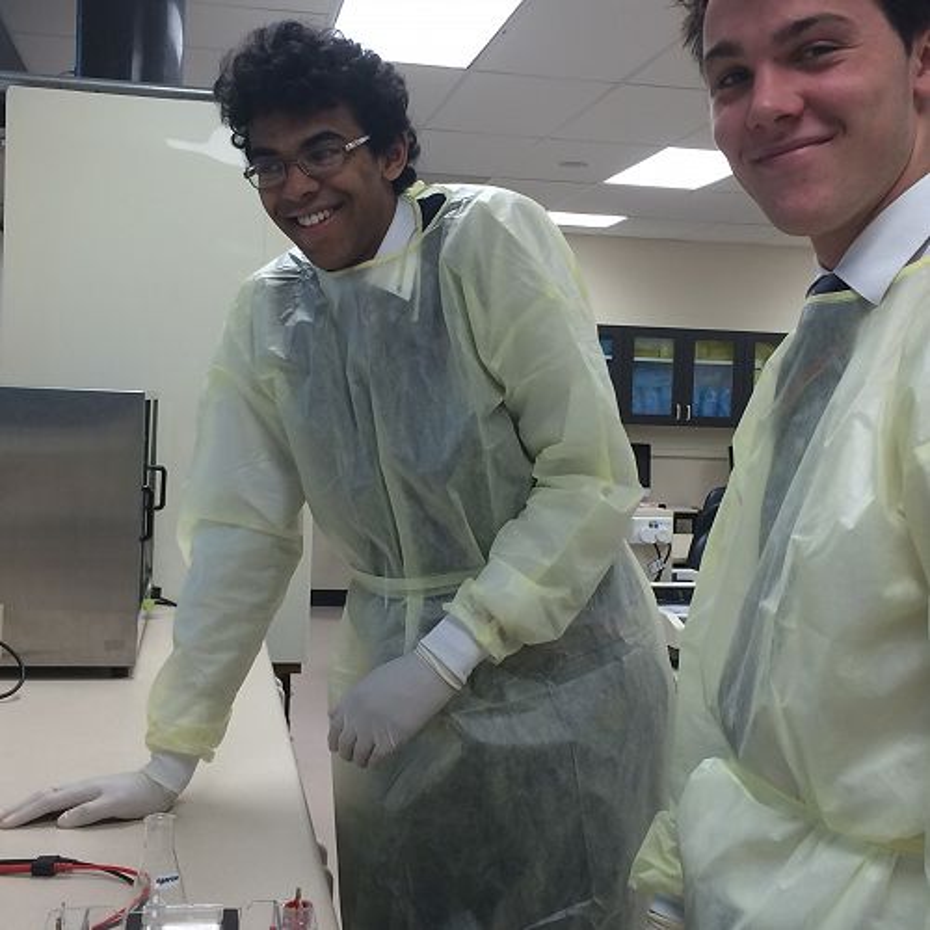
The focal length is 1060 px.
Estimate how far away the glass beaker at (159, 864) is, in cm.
102.8
